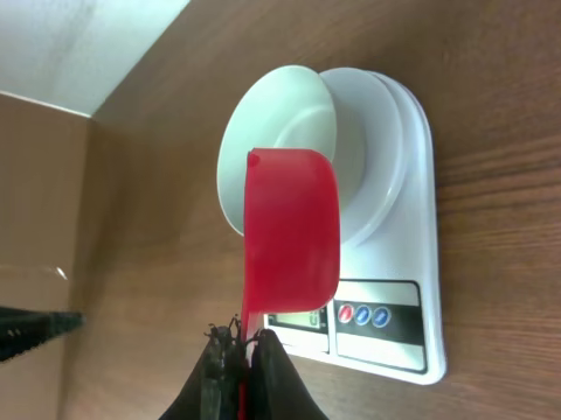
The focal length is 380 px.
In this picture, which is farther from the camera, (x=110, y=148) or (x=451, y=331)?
(x=110, y=148)

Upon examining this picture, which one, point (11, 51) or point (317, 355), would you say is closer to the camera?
point (317, 355)

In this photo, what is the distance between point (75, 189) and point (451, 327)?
0.939 meters

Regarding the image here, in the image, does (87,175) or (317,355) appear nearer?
(317,355)

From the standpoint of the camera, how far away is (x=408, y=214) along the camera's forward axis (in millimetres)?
246

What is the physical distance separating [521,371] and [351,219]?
0.405 feet

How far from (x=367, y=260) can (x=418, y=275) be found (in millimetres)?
37

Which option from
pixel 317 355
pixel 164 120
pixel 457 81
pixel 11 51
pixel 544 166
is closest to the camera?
pixel 544 166

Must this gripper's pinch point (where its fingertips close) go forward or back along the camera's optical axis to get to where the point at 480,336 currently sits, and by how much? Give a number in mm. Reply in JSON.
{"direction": "forward", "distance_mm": 133}

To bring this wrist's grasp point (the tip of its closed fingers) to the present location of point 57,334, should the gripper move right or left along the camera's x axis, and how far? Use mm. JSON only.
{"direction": "left", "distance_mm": 164}

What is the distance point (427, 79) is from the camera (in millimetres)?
277

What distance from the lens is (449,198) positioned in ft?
0.829

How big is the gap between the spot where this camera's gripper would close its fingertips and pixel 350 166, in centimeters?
16.3

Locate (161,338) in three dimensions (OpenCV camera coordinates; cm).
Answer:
(-16.2, 17.7, 50.6)

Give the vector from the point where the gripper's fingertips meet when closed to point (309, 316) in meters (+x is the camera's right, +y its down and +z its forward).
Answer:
(0.029, 0.049, 0.205)

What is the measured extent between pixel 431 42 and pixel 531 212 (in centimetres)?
13.9

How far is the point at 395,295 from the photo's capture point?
0.809ft

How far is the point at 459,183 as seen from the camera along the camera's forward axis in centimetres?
24.9

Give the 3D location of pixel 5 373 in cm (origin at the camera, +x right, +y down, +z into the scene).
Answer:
(-59.5, 35.6, 77.0)

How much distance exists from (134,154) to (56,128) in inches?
15.84

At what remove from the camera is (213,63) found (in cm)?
51.7

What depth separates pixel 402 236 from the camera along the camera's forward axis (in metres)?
0.247

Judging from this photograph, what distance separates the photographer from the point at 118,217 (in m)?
0.702

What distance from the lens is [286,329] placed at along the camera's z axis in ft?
1.037

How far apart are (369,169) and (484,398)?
0.147 meters

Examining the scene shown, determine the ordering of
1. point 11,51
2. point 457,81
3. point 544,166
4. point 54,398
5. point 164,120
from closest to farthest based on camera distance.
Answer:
point 544,166 < point 457,81 < point 164,120 < point 11,51 < point 54,398

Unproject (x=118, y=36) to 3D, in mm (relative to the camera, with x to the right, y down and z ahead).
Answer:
(-303, -325, 685)
